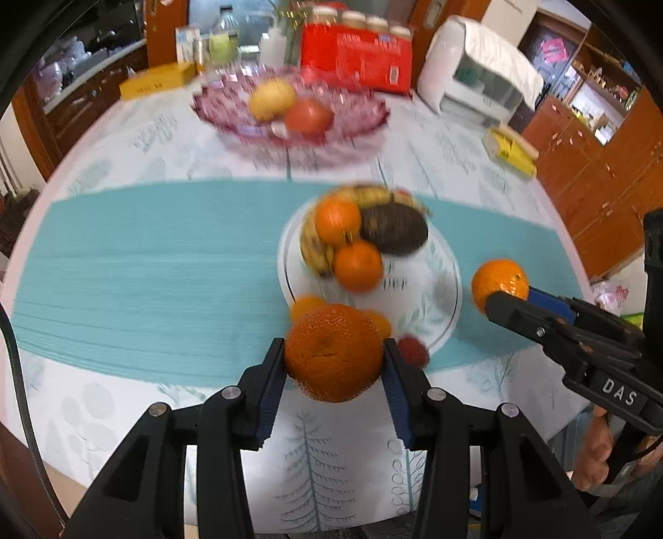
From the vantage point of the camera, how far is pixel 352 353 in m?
0.098

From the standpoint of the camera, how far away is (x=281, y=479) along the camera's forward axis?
0.151 meters

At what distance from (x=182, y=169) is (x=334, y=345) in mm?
305

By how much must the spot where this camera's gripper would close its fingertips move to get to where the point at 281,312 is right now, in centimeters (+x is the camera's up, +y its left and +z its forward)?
(0.8, 4.1, 8.3)

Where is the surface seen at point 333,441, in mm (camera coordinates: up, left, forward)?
(-127, -3, 173)

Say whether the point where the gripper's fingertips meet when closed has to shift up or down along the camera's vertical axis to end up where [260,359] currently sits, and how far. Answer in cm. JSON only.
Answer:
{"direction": "down", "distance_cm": 2.8}

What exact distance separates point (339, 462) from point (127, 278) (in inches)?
10.04

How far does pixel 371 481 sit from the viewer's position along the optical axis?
6.33 inches

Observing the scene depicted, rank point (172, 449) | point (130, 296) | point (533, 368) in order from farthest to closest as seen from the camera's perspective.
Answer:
1. point (533, 368)
2. point (130, 296)
3. point (172, 449)

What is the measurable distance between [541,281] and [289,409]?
416 mm

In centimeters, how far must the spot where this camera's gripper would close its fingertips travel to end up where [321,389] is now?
3.5

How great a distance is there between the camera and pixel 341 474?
0.161 meters

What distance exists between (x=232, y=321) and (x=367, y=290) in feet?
0.388

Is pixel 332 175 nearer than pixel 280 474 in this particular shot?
No

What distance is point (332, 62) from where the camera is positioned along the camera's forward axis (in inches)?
15.02

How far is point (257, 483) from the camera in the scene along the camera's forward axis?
0.146 m

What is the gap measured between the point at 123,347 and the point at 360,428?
8.58 inches

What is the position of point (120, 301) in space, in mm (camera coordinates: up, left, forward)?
(-19, 199, 182)

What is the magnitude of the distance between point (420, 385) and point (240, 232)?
217mm

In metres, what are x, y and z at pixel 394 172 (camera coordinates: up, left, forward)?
(0.155, -0.092, 0.334)

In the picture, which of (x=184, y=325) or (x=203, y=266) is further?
(x=203, y=266)

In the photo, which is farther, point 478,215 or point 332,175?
point 478,215

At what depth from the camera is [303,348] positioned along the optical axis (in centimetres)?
9.9

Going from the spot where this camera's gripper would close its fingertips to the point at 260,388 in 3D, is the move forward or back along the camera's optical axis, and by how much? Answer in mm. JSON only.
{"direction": "back", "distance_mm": 50}

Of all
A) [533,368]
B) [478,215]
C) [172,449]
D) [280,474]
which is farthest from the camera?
[478,215]

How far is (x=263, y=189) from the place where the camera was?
0.271 meters

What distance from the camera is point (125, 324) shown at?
175mm
